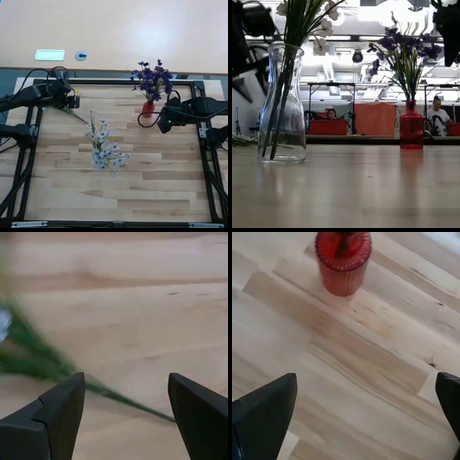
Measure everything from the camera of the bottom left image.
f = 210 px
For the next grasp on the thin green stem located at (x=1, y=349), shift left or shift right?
left
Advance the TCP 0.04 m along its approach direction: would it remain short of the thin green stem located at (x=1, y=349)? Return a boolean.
true
